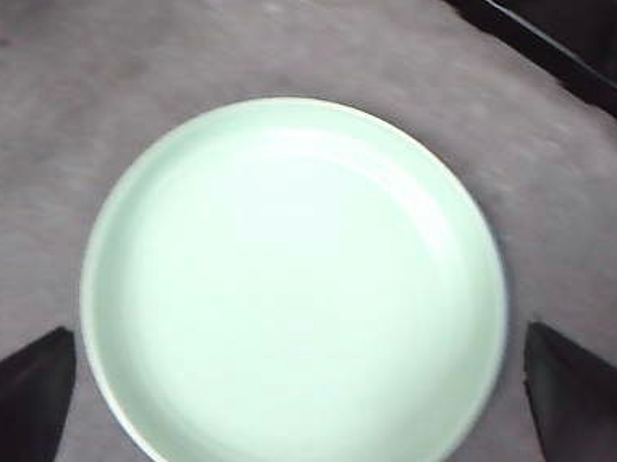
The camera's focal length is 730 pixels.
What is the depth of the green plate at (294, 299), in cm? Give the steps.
Real size ≈ 20.7 cm
Opposite edges: (141, 155), (445, 459)
Size in the image = √((445 − 141)² + (459 − 155)²) = 430 px
Depth = focal length × real size ÷ size in the image = 730 × 20.7 ÷ 430 = 35.1 cm
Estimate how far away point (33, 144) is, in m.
0.407
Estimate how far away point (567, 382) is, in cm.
10.3
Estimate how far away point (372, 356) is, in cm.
36.7
